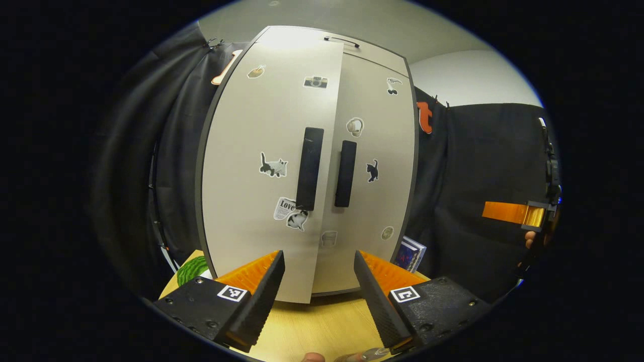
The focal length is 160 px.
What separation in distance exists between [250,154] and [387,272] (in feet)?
0.821

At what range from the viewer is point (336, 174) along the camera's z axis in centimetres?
30.3

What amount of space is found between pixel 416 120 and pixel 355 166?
23.0cm

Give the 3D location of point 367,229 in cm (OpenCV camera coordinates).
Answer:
(10.2, 11.5, 33.7)

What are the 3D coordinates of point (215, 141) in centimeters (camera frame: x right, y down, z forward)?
(-18.6, -8.5, 22.8)

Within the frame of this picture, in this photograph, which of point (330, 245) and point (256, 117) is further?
point (330, 245)

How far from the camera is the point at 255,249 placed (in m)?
0.254

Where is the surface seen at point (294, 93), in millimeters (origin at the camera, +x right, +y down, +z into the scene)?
(-44, -169, 226)

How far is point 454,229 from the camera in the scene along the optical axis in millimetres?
649

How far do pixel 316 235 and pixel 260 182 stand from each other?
131 mm

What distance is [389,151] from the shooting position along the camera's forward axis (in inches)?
12.70

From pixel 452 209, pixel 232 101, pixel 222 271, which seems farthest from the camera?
pixel 452 209

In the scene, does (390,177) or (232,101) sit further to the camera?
(390,177)

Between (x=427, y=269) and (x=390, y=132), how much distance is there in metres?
1.036

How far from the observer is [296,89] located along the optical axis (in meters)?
0.225

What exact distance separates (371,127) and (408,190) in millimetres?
188

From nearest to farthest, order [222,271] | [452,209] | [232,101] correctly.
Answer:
[232,101]
[222,271]
[452,209]

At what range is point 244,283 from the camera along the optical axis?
79mm

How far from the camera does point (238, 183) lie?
24.0 cm

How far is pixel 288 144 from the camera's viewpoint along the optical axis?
0.235m

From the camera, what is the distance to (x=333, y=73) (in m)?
0.224

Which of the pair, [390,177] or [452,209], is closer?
[390,177]

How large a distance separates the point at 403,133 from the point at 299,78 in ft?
0.866
